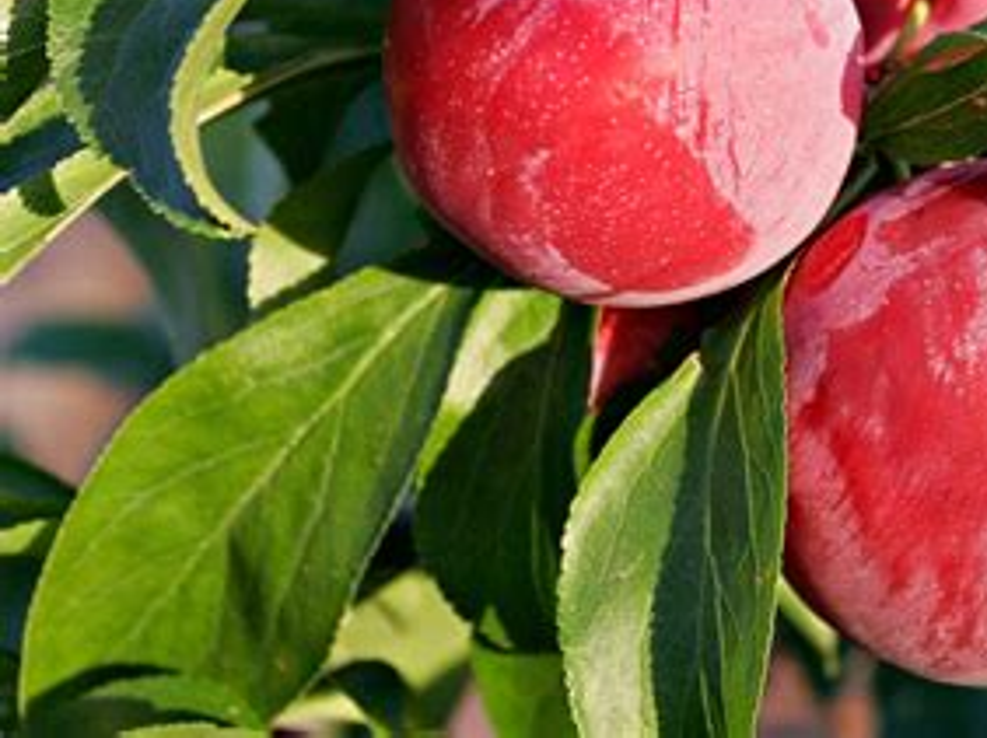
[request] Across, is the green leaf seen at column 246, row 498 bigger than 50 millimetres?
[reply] no
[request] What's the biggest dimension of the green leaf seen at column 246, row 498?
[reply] about 63 millimetres
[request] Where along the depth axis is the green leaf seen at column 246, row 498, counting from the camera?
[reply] about 357 millimetres
